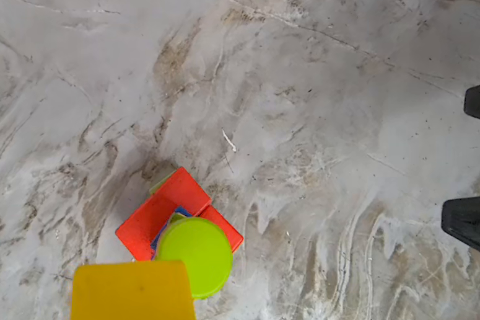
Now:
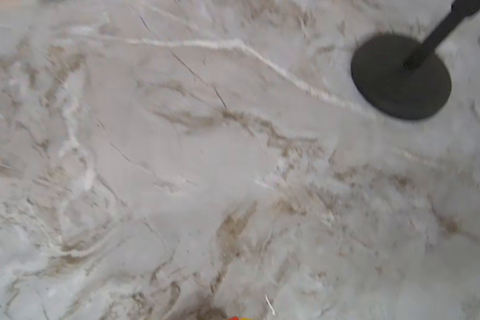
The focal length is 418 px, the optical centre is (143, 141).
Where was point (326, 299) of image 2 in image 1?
[297, 118]
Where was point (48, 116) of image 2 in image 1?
out of view
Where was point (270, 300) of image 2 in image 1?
[229, 135]
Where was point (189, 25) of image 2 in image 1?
out of view
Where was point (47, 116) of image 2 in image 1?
out of view
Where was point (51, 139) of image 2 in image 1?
out of view
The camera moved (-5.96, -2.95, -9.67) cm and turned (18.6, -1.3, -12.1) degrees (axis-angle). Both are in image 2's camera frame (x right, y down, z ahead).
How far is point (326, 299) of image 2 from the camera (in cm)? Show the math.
Match in image 1: (297, 118)
Lens distortion: small, but non-square pixels can throw off triangulation
Estimated depth: about 40.2 cm
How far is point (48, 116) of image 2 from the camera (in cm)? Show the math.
Match in image 1: out of view, so can't triangulate
Estimated depth: about 47.2 cm
